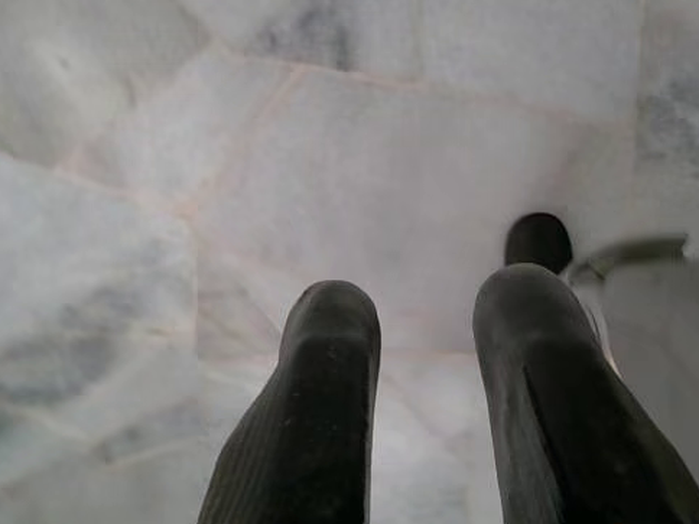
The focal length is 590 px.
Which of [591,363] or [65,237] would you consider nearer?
[591,363]

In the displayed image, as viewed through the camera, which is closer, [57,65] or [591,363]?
[591,363]

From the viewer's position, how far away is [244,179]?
0.649 metres

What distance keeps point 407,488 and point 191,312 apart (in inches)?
12.25

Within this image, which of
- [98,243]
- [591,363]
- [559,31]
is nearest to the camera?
[591,363]

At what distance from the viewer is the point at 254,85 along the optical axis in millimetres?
641

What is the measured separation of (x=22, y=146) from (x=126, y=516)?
1.422 ft

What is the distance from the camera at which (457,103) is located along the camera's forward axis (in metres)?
0.621

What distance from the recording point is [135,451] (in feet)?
2.237

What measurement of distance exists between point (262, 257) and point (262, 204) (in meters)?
0.058

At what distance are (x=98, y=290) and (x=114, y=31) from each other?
0.283 meters

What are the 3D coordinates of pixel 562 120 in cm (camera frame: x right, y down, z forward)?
(22.5, -15.0, 61.2)

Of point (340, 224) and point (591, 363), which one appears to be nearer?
point (591, 363)

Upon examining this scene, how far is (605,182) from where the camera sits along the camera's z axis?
61.2 cm

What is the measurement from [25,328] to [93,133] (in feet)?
0.766

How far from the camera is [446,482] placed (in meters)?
0.643

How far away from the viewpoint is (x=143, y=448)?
681 mm

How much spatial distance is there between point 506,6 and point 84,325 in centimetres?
57.7

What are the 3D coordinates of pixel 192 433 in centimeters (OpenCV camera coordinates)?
(-17.8, 19.5, 67.5)

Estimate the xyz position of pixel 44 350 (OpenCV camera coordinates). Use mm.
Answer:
(-345, 100, 684)

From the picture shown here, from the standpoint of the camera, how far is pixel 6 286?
0.684 metres

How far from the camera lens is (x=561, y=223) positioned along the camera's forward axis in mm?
615

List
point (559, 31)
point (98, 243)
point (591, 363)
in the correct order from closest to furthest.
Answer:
point (591, 363) → point (559, 31) → point (98, 243)
